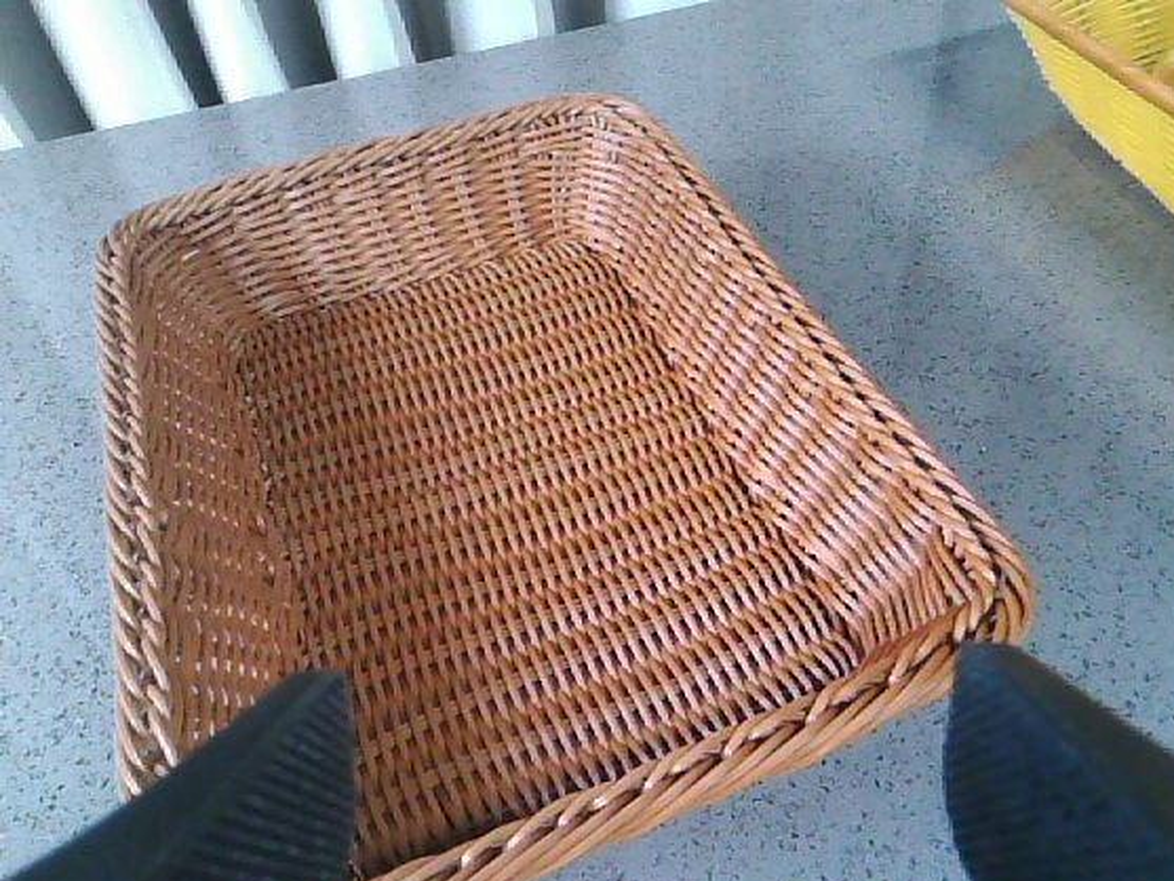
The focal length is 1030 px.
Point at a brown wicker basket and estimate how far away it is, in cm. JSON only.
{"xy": [506, 485], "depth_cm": 39.4}
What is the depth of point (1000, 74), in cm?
61.5
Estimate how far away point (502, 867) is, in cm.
23.9
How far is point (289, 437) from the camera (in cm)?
41.5
